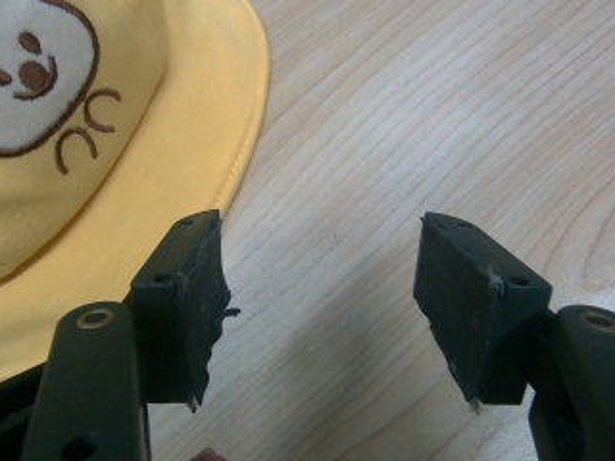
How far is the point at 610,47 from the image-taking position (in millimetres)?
162

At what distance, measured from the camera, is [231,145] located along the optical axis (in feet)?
0.528

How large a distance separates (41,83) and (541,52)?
0.173 meters

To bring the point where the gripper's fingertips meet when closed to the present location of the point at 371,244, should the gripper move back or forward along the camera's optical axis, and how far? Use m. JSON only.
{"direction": "forward", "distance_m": 0.030}

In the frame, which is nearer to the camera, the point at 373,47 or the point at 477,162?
the point at 477,162

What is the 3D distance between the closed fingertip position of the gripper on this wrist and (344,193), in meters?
0.046

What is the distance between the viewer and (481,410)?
4.74 inches

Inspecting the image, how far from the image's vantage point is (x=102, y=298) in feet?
0.445

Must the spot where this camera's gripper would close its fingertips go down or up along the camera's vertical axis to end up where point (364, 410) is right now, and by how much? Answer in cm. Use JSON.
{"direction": "down", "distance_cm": 4.6}

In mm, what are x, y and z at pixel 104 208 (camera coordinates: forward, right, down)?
(137, -69, -7)

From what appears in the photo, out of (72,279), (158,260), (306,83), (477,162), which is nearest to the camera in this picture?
(158,260)

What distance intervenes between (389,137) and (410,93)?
0.022 metres

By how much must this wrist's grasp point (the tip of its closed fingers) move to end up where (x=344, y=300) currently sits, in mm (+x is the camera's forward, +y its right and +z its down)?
(24, 9, 15)

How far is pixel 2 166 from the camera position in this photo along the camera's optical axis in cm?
10.3

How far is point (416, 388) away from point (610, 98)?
0.124m

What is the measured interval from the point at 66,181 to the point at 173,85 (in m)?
0.059

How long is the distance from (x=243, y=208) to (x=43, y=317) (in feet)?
0.250

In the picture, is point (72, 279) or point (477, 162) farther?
point (477, 162)

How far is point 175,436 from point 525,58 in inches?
7.30

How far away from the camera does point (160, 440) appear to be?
128 millimetres

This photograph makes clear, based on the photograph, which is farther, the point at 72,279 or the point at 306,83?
the point at 306,83

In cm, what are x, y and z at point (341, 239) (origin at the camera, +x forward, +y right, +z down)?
(14.7, 1.1, 0.3)

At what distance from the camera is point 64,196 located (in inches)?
4.77

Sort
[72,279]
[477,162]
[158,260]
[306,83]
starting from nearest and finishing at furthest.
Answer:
[158,260]
[72,279]
[477,162]
[306,83]

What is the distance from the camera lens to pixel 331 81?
0.574 feet

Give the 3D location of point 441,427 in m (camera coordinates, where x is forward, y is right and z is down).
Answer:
(0.120, 0.038, 0.056)

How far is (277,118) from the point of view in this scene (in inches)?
6.76
